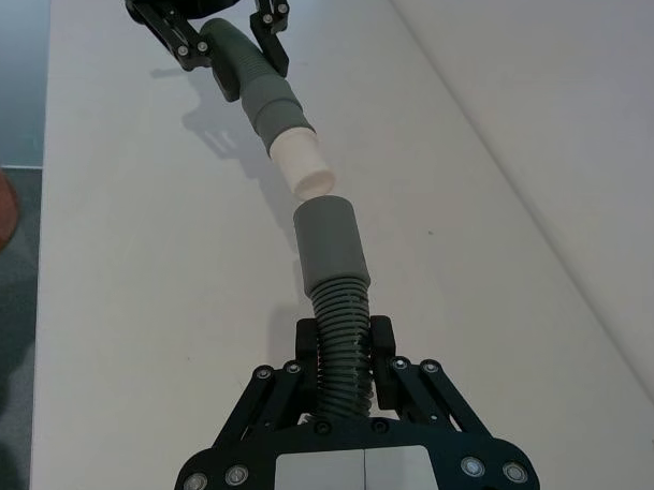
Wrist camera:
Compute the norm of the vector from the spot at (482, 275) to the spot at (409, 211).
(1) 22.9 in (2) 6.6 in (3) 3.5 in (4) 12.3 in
3
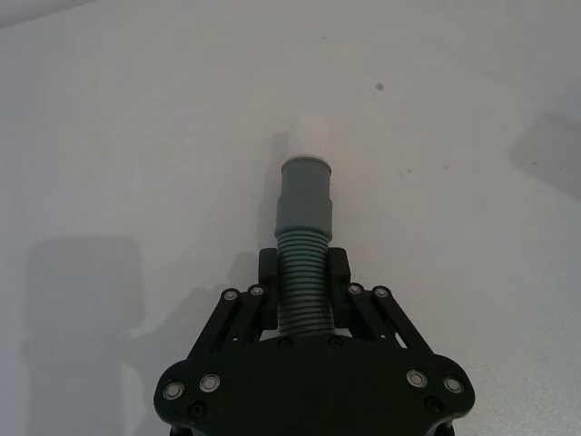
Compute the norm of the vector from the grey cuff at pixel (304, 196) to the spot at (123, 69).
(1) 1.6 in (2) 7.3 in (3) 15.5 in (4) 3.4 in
2
